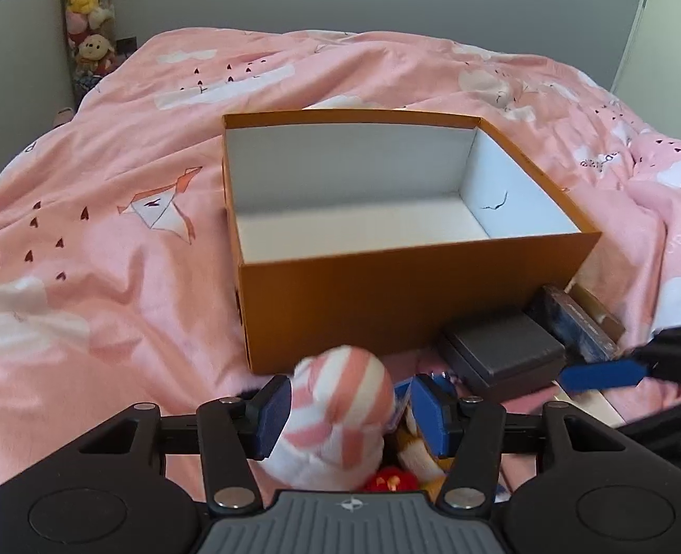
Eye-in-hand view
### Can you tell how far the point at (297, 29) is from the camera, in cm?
around 168.9 centimetres

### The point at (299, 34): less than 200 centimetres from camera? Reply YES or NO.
YES

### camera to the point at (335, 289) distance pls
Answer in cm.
around 23.5 centimetres

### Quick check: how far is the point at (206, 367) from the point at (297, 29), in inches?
around 76.0 inches

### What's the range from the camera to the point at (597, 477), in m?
around 0.056 metres

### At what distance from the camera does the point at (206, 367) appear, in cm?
around 28.1 centimetres

